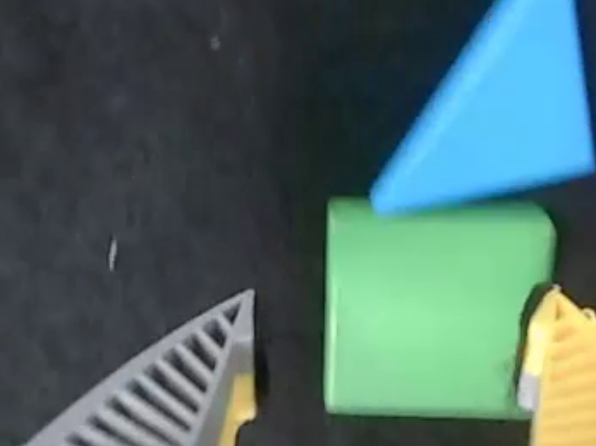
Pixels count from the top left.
Input: Work out whether pixel (143, 55) or pixel (16, 388) is the more distant one.
Output: pixel (16, 388)
Input: What is the direct line distance between pixel (342, 273) and pixel (74, 162) (mm)? Number only.
Output: 45
Input: Distance from camera to pixel (150, 119): does it exceed 60 mm? (Y/N)
Output: Y
Input: What's the distance from my viewpoint to pixel (443, 354) (mm)? Number only.
Output: 123
Input: i need the depth for pixel (342, 273)
Use mm. Number only.
Output: 119
